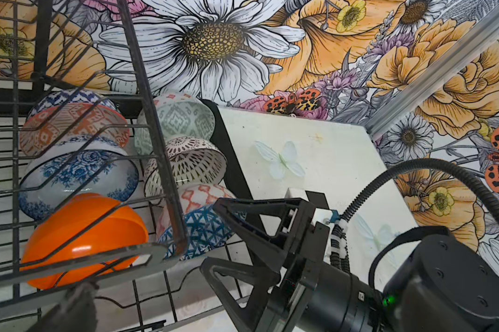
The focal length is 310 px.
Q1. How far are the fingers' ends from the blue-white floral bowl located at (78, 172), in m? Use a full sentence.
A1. The blue-white floral bowl located at (78, 172) is located 0.344m from the end effector's fingertips.

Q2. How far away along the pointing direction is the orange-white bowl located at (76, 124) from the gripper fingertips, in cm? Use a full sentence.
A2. For the fingertips to be even with the orange-white bowl located at (76, 124), the arm must advance 23.6cm.

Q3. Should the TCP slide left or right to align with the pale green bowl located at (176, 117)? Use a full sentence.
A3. To reach the pale green bowl located at (176, 117), the hand has to go left.

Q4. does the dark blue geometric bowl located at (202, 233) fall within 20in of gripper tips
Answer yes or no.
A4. yes

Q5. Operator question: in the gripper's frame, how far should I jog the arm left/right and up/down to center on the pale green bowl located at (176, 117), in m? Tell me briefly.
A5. Move 0.105m left and 0.096m down.

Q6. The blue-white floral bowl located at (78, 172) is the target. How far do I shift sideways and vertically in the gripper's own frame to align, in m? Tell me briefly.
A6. Move 0.205m left and 0.124m down.

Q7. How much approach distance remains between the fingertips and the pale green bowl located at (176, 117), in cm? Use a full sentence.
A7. Projected onto the approach axis, the distance from the fingertips to the pale green bowl located at (176, 117) comes to 33.4cm.

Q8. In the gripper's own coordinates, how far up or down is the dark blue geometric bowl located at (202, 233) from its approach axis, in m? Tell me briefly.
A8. Move the gripper 0.211m down.

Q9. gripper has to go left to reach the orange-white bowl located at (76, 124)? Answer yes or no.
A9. yes

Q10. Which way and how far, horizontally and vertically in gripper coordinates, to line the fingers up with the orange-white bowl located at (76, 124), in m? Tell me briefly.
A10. You'd move 0.185m left and 0.058m down.

